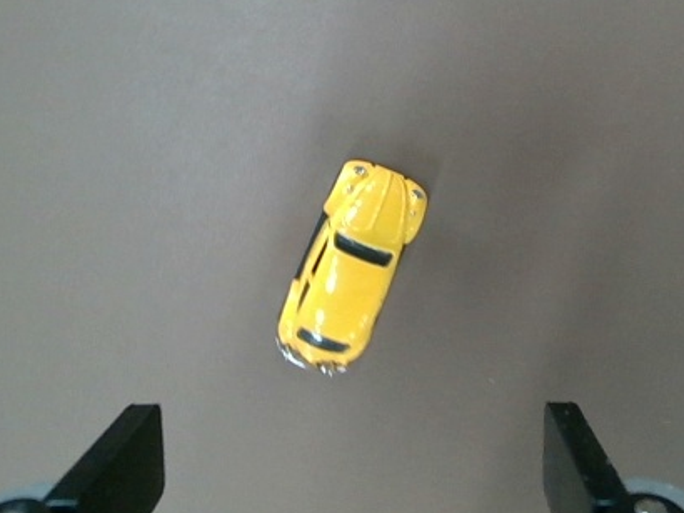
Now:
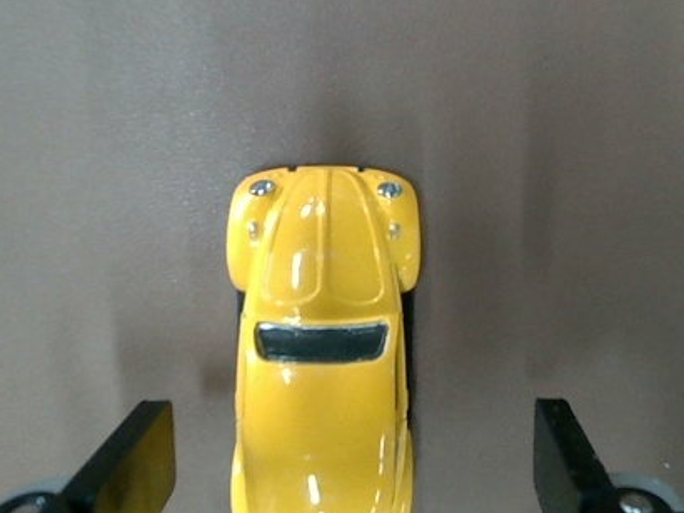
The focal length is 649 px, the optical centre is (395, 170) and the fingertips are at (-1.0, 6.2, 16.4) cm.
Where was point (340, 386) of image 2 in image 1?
[363, 272]
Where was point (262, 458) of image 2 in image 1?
[313, 291]
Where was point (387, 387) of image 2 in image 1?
[382, 281]
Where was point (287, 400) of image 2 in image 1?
[337, 269]
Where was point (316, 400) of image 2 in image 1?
[349, 274]
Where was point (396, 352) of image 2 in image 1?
[392, 268]
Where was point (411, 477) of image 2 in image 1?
[370, 330]
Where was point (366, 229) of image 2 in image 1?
[400, 207]
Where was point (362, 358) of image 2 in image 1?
[378, 265]
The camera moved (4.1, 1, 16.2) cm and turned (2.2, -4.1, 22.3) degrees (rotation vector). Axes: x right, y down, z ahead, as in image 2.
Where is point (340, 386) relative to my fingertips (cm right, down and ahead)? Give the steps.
In image 1: (363, 272)
Lens distortion: small
Corrected for the turn = (363, 272) rotated by (-2.2, 4.1, -22.3) degrees = (454, 293)
Disparity in x = 454 - 340 = 114 px
Pixels from centre = 454 - 395 = 59 px
Depth = (focal length * move right - pixels from centre * move ahead) / disparity = (649 * 4.1 - 59 * 16.2) / 114 = (2660.9 - 955.8) / 114 = 1705.1 / 114 = 15.0 cm
Right of the camera = (x - centre x) * depth / focal length = (340 - 395) * 15.0 / 649 = -1.3 cm
Down from the camera = (y - centre y) * depth / focal length = (386 - 170) * 15.0 / 649 = 5.0 cm
From the fingertips = (right, down, depth) - fingertips = (-1.3, 5.0, 15.0) - (-1.0, 6.2, 16.4) = (-0.3, -1.2, -1.4) cm
Between the fingers? maybe
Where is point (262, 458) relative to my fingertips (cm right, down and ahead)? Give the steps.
In image 1: (313, 291)
Lens distortion: small
Corrected for the turn = (313, 291) rotated by (-2.2, 4.1, -22.3) degrees = (415, 329)
Disparity in x = 415 - 262 = 153 px
Pixels from centre = 415 - 395 = 20 px
Depth = (focal length * move right - pixels from centre * move ahead) / disparity = (649 * 4.1 - 20 * 16.2) / 153 = (2660.9 - 324) / 153 = 2336.9 / 153 = 15.3 cm
Right of the camera = (x - centre x) * depth / focal length = (262 - 395) * 15.3 / 649 = -3.1 cm
Down from the camera = (y - centre y) * depth / focal length = (458 - 170) * 15.3 / 649 = 6.8 cm
From the fingertips = (right, down, depth) - fingertips = (-3.1, 6.8, 15.3) - (-1.0, 6.2, 16.4) = (-2.1, 0.6, -1.1) cm
Between the fingers? maybe
